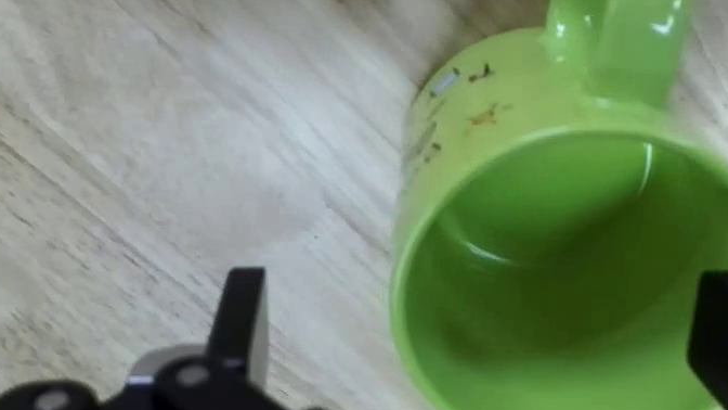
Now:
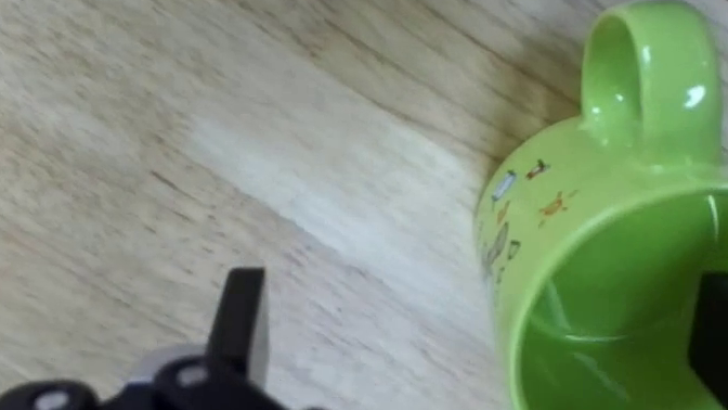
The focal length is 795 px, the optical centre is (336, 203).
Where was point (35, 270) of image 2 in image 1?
out of view
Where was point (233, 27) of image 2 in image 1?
out of view
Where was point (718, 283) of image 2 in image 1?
on the gripper
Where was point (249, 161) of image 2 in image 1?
out of view
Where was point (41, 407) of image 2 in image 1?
on the gripper
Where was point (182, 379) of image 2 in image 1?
on the gripper
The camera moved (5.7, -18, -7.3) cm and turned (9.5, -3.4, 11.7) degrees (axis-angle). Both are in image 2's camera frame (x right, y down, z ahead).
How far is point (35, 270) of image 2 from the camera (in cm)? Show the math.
Same point in image 1: out of view, so can't triangulate
Depth ~ 29.0 cm
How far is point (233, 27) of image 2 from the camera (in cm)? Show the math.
Same point in image 1: out of view, so can't triangulate
Depth ~ 26.0 cm
